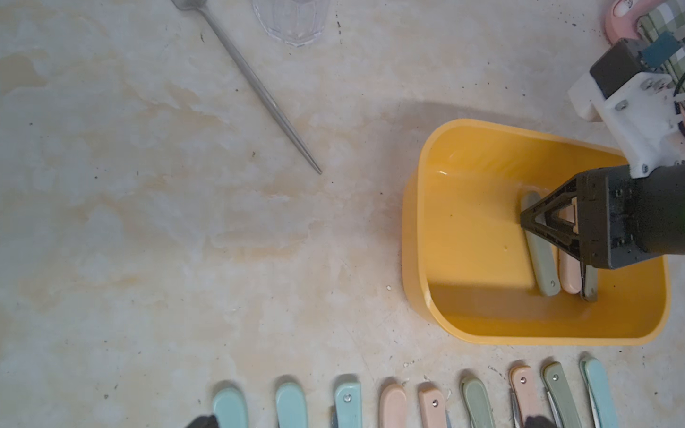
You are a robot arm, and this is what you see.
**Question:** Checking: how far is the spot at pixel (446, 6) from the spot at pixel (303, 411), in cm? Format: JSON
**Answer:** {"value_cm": 40.6}

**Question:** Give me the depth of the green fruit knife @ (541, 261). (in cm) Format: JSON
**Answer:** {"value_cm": 30.0}

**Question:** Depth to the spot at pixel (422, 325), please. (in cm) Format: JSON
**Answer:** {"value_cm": 27.5}

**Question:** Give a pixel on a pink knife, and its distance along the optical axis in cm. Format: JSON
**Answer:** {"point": [569, 271], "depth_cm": 30.3}

